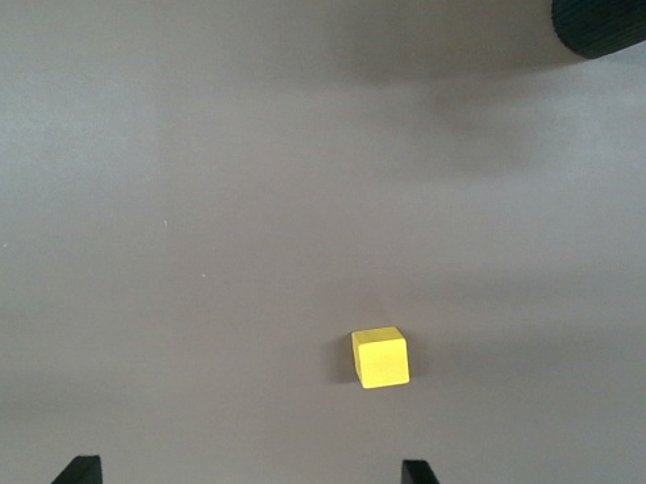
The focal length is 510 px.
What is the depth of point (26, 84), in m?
0.51
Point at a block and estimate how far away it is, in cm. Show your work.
Position in the image: (382, 364)
Edges: (377, 329), (384, 385)
Apparent size = √((384 - 377)² + (385 - 329)²) = 56 px
Real size ≈ 5.9 cm
Distance = focal length × real size / apparent size = 510 × 5.9 / 56 = 53.7 cm
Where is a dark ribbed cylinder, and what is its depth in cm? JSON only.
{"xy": [607, 9], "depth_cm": 41.7}
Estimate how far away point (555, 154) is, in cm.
53.2
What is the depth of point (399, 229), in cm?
54.6
